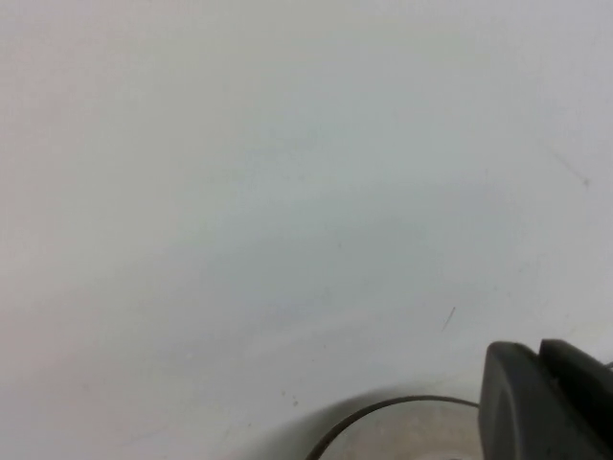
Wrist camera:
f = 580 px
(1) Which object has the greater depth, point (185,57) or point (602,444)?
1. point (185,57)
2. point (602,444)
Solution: 1
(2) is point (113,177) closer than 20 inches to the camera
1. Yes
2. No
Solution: 1
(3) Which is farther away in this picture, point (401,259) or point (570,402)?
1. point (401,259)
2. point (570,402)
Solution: 1
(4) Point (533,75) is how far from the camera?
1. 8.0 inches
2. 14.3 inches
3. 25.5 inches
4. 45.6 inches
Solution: 2
